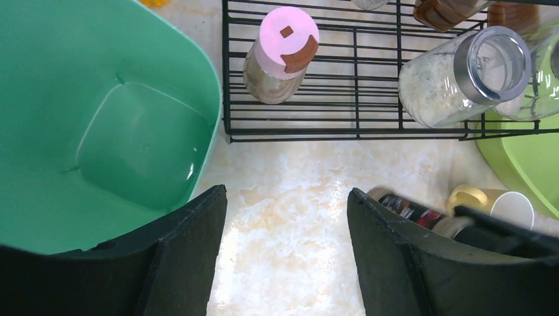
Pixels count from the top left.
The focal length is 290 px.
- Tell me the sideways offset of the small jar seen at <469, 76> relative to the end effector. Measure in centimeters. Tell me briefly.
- Roughly 16.2 cm to the right.
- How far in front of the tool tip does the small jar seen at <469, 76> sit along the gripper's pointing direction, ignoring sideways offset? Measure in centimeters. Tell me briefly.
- Approx. 13.4 cm.
